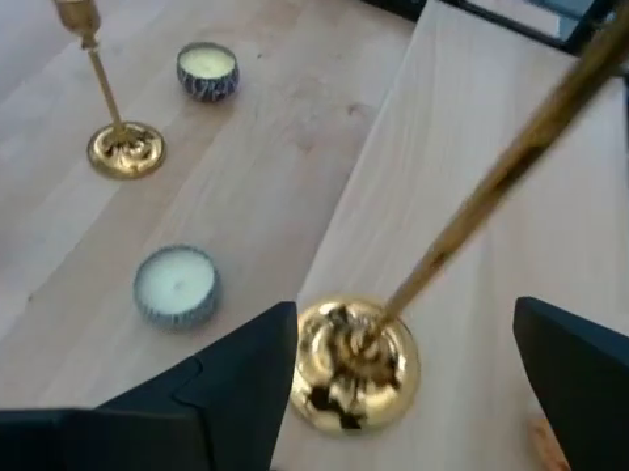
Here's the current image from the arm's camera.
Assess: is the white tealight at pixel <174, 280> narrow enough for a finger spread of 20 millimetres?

no

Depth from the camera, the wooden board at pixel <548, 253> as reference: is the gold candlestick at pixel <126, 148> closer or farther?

farther

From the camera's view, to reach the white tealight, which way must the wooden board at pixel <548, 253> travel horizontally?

left

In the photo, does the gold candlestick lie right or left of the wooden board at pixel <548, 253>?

left

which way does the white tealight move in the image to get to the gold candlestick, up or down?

up

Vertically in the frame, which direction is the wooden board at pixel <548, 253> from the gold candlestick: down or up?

down

